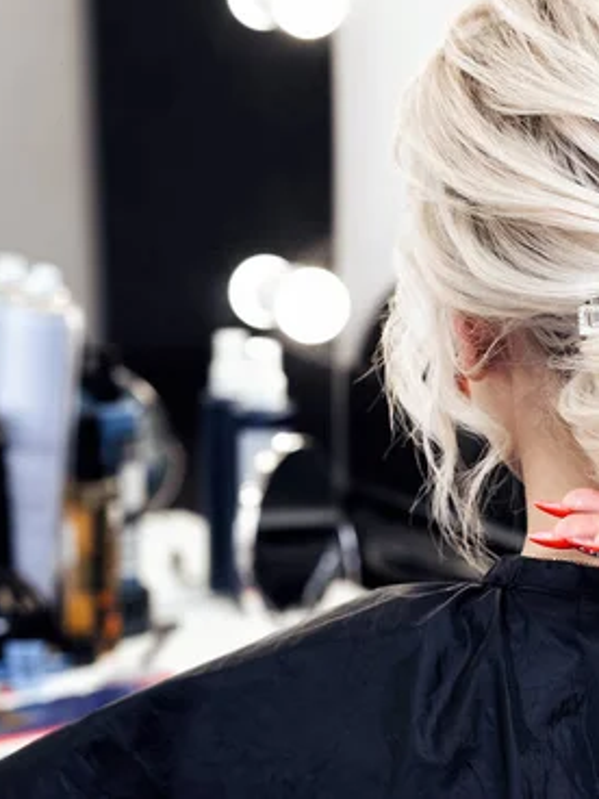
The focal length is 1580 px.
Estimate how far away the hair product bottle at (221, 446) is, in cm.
178.7
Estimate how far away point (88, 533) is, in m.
1.59
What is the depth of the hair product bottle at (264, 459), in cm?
177.1
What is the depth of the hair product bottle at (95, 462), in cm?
167.9
